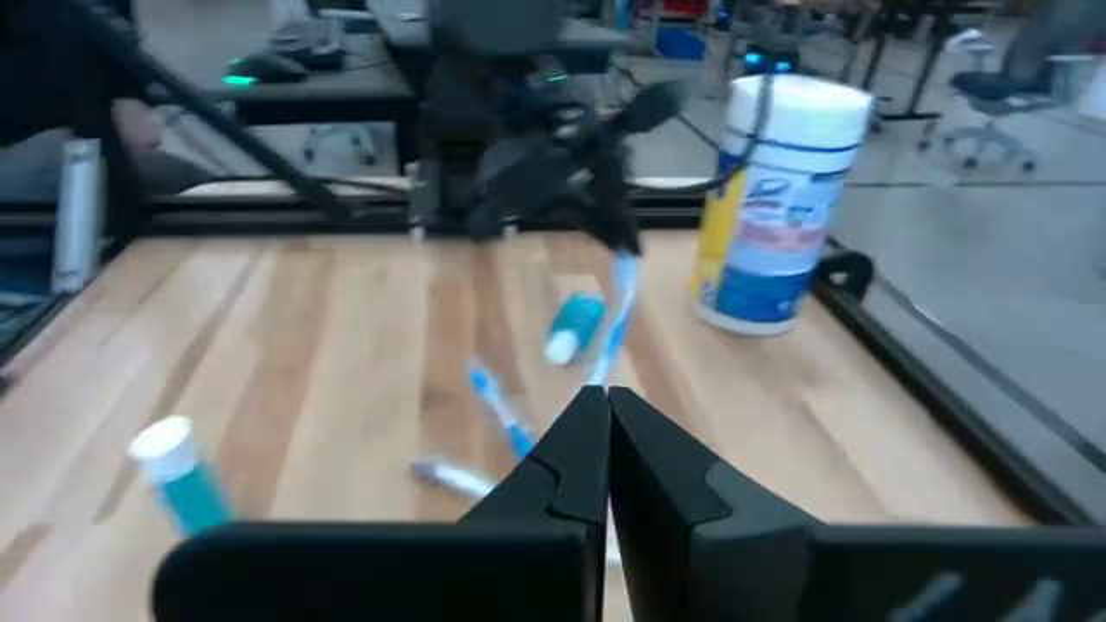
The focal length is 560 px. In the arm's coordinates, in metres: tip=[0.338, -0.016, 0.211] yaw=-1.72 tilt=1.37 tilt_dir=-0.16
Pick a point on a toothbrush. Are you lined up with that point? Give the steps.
Toothbrush: at (481, 380)
Going straight down, the gripper lands: below the image
Gap right in the image ≈ -0.056 m
Gap up in the image ≈ 0.266 m
Image right, in the arm's axes = (cos(yaw), sin(yaw)) = (cos(-1.72), sin(-1.72)) = (-0.149, -0.989)
Image up, in the arm's axes = (-sin(yaw), cos(yaw)) = (0.989, -0.149)
Move = gap right * image right + gap up * image up = -0.056 * (-0.149, -0.989) + 0.266 * (0.989, -0.149) = (0.271, 0.016) m
Target = tip + move = (0.338, -0.016) + (0.271, 0.016) = (0.609, 0.000) m
Distance to move = sqrt(0.271^2 + 0.016^2) = 0.271 m
Lined up (within 0.02 m)? 0.271 >= 0.02, so no
